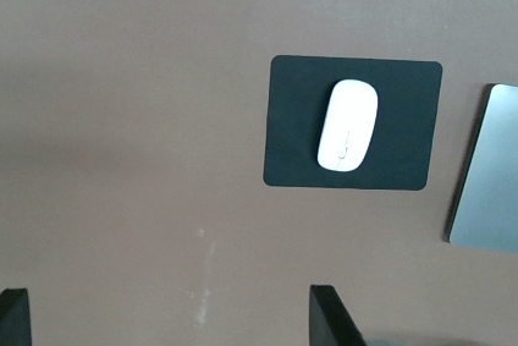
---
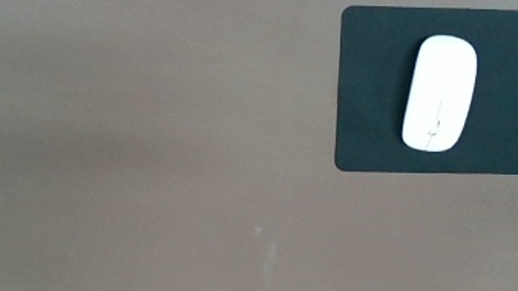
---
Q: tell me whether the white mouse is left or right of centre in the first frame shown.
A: right
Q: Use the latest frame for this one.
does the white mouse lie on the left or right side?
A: right
